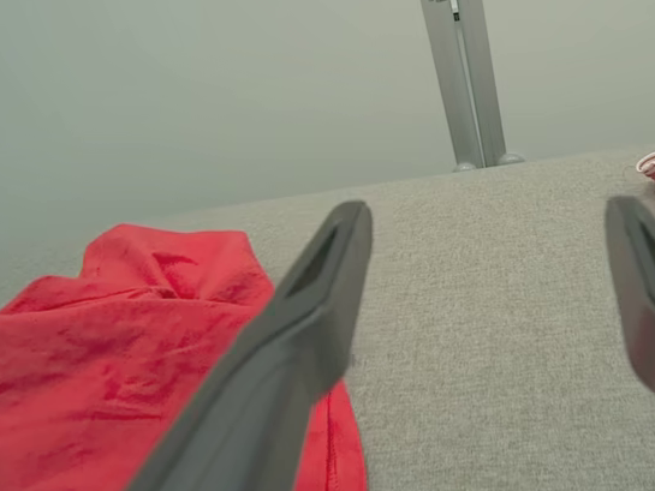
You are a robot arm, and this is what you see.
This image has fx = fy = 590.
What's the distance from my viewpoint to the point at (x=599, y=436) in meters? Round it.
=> It's roughly 0.24 metres from the lens.
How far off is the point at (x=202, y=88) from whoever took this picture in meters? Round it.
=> 0.84 metres.
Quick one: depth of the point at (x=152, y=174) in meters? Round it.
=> Roughly 0.93 metres from the viewpoint.
